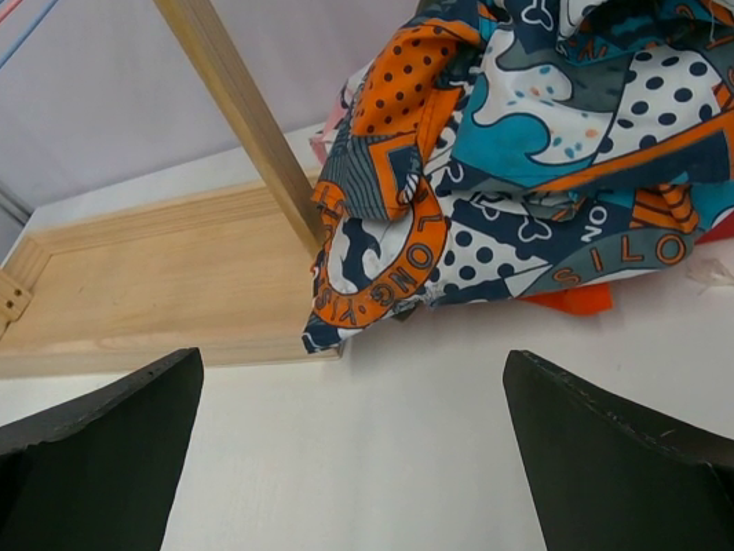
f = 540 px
Out of the surface at x=8, y=471 and the surface at x=185, y=375, the one further from the camera is the surface at x=185, y=375.
As far as I can tell, the surface at x=696, y=495 is seven centimetres from the camera.
As for the surface at x=569, y=4 and the surface at x=174, y=262, the farther away is the surface at x=174, y=262.
The distance between the lens and the surface at x=680, y=438 is nine centimetres.
